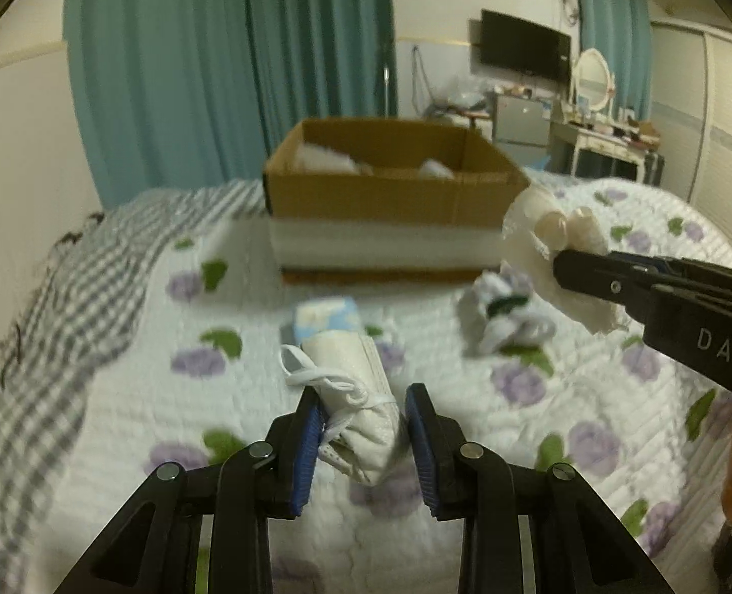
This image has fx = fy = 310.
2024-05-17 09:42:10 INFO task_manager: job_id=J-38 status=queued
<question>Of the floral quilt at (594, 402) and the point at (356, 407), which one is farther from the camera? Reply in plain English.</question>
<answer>In this photo, of the point at (356, 407) and the floral quilt at (594, 402), the more distant one is the floral quilt.</answer>
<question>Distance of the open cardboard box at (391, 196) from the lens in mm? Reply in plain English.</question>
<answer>Relative to the camera, the open cardboard box at (391, 196) sits at a depth of 218 millimetres.</answer>
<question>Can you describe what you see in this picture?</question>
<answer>A gripper is over a bed with a floral quilt, near a rolled white cloth item tied with a cord, while another gripper on the right holds a whitish item and an open cardboard box sits behind them.</answer>
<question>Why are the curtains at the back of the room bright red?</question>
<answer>The curtains aren't red; they are teal.</answer>
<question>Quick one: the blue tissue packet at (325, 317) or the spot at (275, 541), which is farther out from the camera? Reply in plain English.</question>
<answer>Comparing the spot at (275, 541) with the blue tissue packet at (325, 317), the object at greater depth is the blue tissue packet at (325, 317).</answer>
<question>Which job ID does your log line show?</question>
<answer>J-38</answer>
